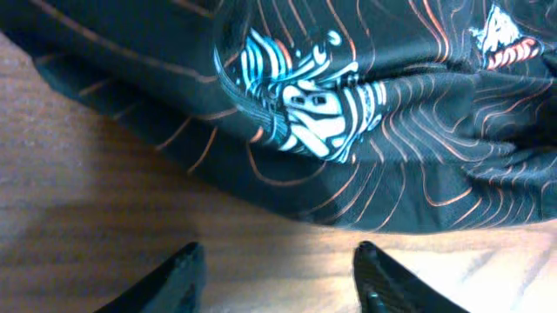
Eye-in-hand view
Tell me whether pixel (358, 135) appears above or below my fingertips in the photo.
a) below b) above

b

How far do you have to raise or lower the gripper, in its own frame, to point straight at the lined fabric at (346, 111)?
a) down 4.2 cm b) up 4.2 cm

b

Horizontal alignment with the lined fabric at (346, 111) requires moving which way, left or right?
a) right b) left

a

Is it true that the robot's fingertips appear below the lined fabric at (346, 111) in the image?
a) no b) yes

b

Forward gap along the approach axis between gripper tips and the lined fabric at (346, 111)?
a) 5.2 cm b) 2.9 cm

b

